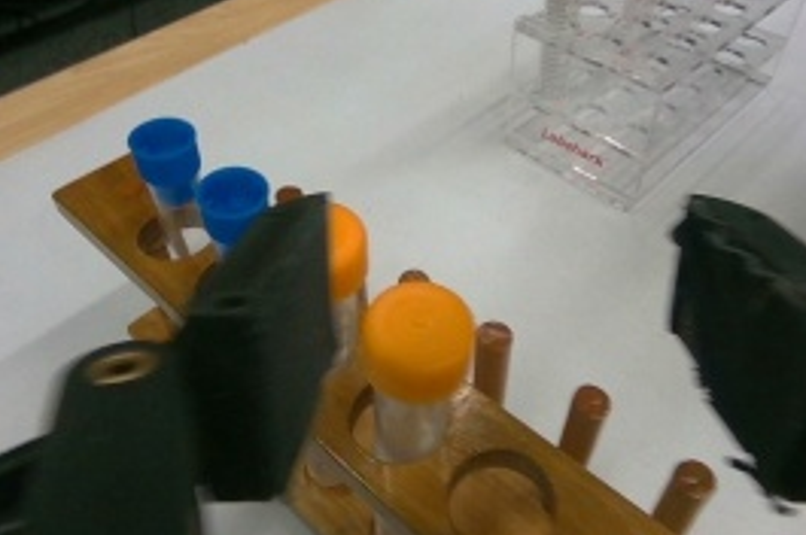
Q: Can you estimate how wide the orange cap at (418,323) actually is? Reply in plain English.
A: Width-wise, the orange cap at (418,323) comes in at 2.0 centimeters.
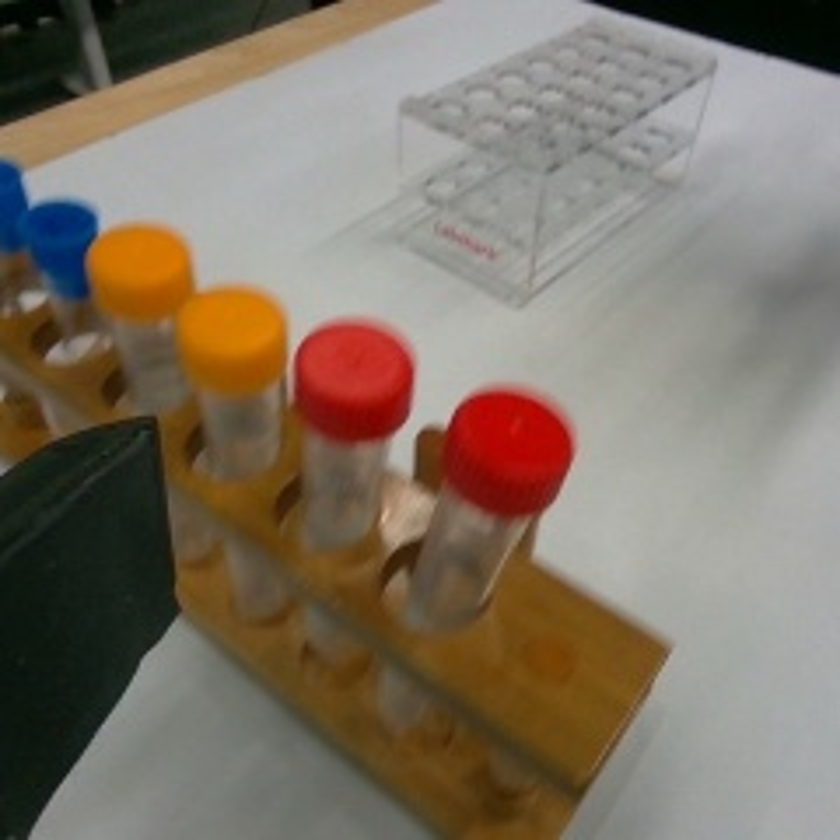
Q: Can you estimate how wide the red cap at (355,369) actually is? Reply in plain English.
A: Width-wise, the red cap at (355,369) comes in at 1.9 centimeters.
